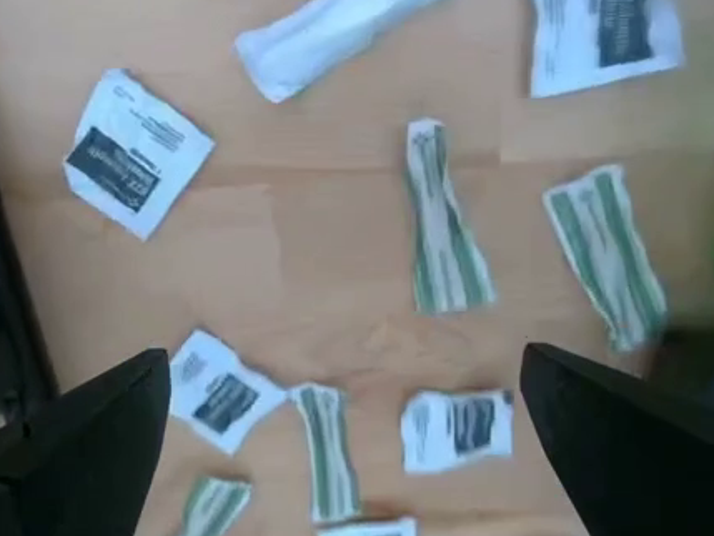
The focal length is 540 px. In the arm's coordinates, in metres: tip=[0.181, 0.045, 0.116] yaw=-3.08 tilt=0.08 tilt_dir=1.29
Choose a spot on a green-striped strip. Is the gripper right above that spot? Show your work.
Green-striped strip: at (441, 238)
Where the gripper would land: (326, 192)
Offset right in the image: about 0.049 m
Offset up in the image: about -0.019 m
Image right, in the arm's axes = (cos(yaw), sin(yaw)) = (cos(-3.08), sin(-3.08)) = (-0.998, -0.062)
Image up, in the arm's axes = (-sin(yaw), cos(yaw)) = (0.062, -0.998)
Move = offset right * image right + offset up * image up = 0.049 * (-0.998, -0.062) + (-0.019) * (0.062, -0.998) = (-0.050, 0.016) m
New position = tip + move = (0.181, 0.045) + (-0.050, 0.016) = (0.131, 0.061) m
Distance to move = sqrt((-0.050)^2 + 0.016^2) = 0.052 m
Lined up (within 0.02 m)? 0.052 >= 0.02, so no
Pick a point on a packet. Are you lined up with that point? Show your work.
Packet: at (137, 153)
Where the gripper would land: (326, 192)
Offset right in the image: about -0.077 m
Offset up in the image: about 0.016 m
Image right, in the arm's axes = (cos(yaw), sin(yaw)) = (cos(-3.08), sin(-3.08)) = (-0.998, -0.062)
Image up, in the arm's axes = (-sin(yaw), cos(yaw)) = (0.062, -0.998)
Move = offset right * image right + offset up * image up = -0.077 * (-0.998, -0.062) + 0.016 * (0.062, -0.998) = (0.078, -0.011) m
New position = tip + move = (0.181, 0.045) + (0.078, -0.011) = (0.259, 0.034) m
Distance to move = sqrt(0.078^2 + (-0.011)^2) = 0.079 m
Lined up (within 0.02 m)? 0.079 >= 0.02, so no
